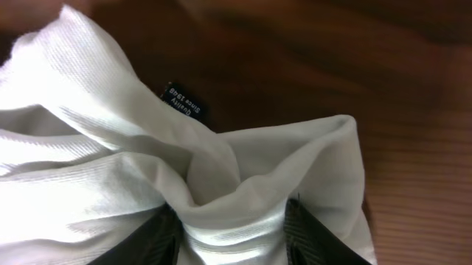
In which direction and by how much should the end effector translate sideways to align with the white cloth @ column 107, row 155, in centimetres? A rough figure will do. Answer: left: 5 cm
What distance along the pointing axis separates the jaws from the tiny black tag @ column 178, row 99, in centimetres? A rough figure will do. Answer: about 1 cm
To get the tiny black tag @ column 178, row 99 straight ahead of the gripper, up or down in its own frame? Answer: up
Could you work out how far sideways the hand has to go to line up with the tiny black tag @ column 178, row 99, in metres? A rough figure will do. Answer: left: 0.02 m
